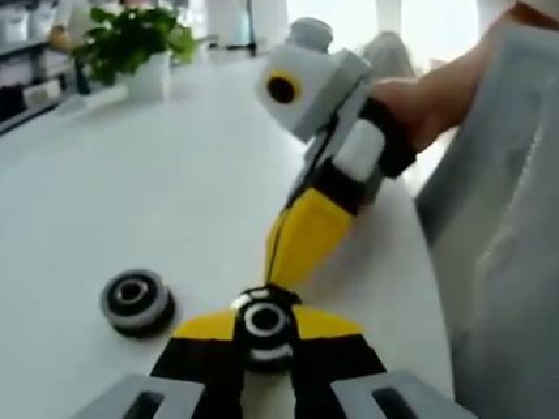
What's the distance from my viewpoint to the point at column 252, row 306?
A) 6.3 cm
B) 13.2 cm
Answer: B)
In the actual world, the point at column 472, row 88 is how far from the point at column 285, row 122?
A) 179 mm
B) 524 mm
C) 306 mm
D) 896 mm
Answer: A)
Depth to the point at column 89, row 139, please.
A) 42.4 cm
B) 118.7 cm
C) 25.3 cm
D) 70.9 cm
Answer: A)
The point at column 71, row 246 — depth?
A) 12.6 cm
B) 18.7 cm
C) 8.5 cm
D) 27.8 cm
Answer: B)
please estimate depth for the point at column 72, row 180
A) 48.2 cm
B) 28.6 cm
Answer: B)
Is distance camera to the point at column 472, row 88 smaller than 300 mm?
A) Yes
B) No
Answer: A)
